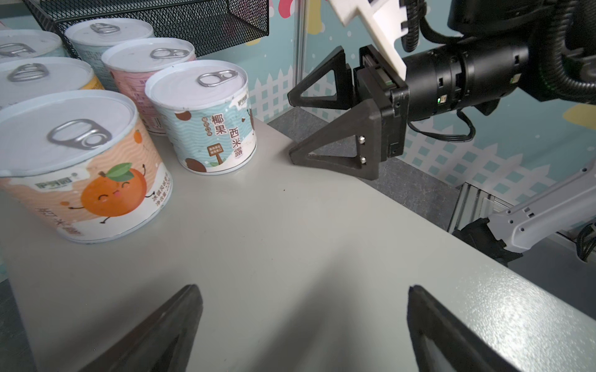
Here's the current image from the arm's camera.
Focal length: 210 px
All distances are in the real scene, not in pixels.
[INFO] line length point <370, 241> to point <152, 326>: 13.1 centimetres
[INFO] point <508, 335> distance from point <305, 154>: 17.0 centimetres
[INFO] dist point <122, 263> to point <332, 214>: 14.5 centimetres
